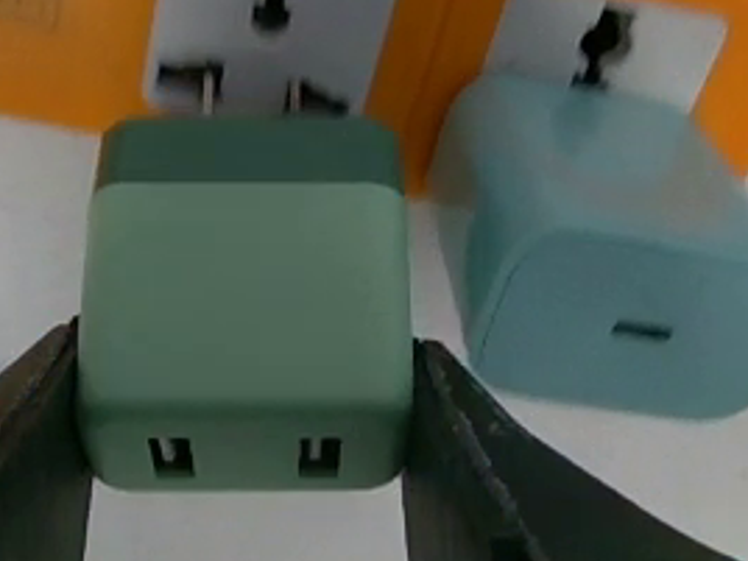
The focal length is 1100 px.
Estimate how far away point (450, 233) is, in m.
0.155
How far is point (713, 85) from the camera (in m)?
0.165
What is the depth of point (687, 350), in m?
0.140
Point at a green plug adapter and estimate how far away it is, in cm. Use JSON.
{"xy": [244, 288], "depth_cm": 13.6}
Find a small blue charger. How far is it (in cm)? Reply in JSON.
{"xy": [623, 277], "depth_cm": 13.4}
